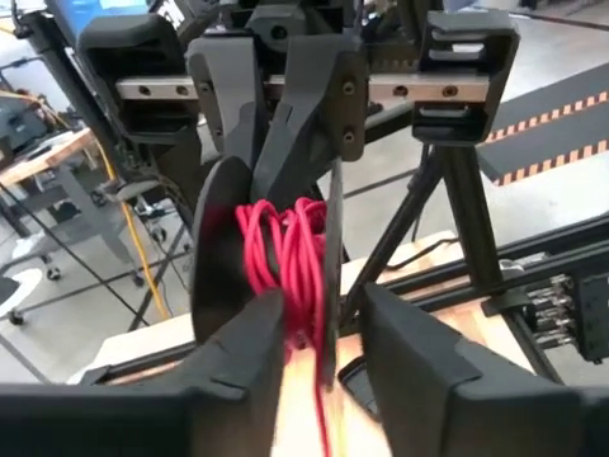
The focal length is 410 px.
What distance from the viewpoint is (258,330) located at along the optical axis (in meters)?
0.075

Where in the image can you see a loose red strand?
(317, 386)

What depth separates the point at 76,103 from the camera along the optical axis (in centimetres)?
89.2

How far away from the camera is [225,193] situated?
0.120 m

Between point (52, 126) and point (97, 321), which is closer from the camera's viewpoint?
point (97, 321)

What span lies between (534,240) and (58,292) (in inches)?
143.65

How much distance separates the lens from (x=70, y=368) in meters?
2.363

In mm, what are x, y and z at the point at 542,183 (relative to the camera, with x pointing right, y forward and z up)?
(1125, 1981, 213)

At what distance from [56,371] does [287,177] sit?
2.835 meters

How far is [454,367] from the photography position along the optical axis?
6.4cm

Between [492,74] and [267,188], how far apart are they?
105 mm

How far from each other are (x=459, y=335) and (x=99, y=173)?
3589 millimetres

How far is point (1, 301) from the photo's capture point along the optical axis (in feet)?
5.538

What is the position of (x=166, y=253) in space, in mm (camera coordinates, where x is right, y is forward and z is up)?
(-1043, 3064, -187)

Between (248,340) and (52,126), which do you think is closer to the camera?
(248,340)

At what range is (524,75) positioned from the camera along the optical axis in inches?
125.54

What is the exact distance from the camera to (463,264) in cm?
64.3

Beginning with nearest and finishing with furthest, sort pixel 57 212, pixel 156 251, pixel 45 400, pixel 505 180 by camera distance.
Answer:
1. pixel 45 400
2. pixel 505 180
3. pixel 156 251
4. pixel 57 212

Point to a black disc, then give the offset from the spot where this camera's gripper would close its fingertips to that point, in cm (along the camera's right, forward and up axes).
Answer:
(216, 255), offset (-3.0, 0.0, 1.3)
